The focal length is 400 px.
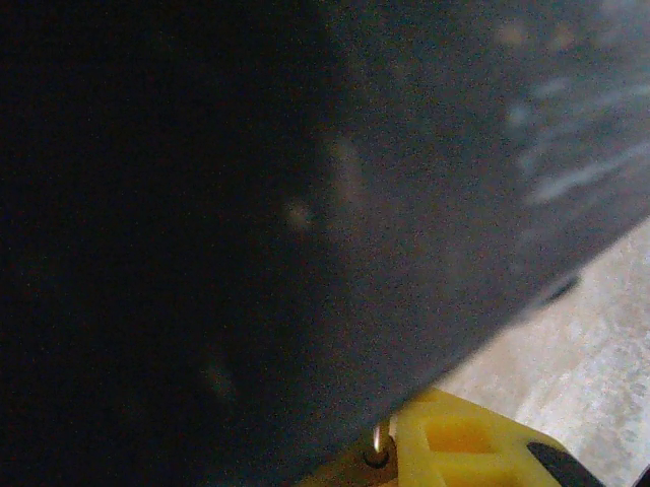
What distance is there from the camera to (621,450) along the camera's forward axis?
34.3cm

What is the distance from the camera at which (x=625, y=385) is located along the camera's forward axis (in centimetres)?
32.6

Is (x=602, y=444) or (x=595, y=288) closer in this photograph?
(x=595, y=288)

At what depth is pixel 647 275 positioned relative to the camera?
0.323 metres

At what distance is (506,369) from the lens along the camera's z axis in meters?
0.199

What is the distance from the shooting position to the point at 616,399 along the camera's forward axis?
0.317m

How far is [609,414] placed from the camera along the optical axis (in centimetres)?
31.1

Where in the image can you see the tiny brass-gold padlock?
[372,456]

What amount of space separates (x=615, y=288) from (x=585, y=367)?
0.063 meters

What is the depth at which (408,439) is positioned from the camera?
6.4 cm

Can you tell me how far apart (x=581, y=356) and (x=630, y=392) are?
0.133 meters

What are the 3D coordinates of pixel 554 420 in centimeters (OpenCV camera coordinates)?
(14.6, 10.8, 24.5)

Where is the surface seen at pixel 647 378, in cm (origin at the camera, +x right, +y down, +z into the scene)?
(30.4, 12.2, 36.6)

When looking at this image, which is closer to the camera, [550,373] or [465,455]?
[465,455]

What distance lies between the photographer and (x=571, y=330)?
242mm

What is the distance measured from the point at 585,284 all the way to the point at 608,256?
0.037 metres

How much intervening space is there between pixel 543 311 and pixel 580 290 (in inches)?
1.89
